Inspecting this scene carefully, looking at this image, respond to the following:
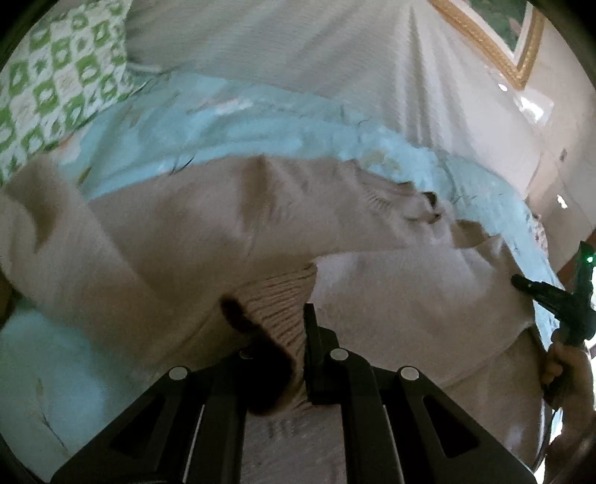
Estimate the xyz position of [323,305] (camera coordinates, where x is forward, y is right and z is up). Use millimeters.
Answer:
(152, 20, -38)

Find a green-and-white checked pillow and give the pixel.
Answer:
[63,75]

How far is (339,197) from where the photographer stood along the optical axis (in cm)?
23.3

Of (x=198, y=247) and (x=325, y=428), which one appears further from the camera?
(x=198, y=247)

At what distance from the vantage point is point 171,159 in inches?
7.91

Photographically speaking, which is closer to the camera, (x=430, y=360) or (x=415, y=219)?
(x=430, y=360)

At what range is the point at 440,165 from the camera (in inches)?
15.04

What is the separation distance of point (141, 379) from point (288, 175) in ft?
0.710

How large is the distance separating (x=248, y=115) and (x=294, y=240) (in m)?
0.201

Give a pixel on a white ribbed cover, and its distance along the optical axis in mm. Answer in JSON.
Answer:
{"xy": [317, 56], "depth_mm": 287}

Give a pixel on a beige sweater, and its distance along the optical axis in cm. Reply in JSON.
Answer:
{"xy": [194, 223], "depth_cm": 17.2}

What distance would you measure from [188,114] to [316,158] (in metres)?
0.177

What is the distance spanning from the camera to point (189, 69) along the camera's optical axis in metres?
0.264

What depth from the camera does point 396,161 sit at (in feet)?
1.040

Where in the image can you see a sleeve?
(48, 231)

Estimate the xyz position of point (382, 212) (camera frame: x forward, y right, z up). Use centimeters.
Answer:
(24.0, 9.9, 4.1)

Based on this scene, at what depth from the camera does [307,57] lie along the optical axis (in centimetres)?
28.8

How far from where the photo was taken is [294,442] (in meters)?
0.100

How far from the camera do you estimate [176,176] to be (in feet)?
0.630

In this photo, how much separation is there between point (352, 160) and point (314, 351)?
0.252 m
